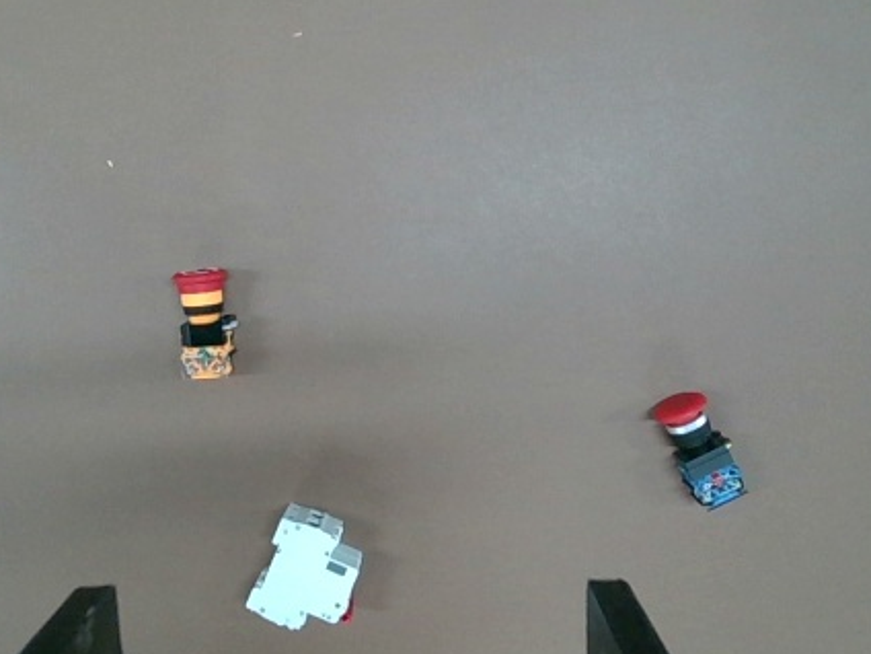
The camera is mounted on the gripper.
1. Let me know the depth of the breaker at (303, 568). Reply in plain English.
The camera is 567 millimetres from the breaker at (303, 568).
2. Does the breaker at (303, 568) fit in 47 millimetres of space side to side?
Nope.
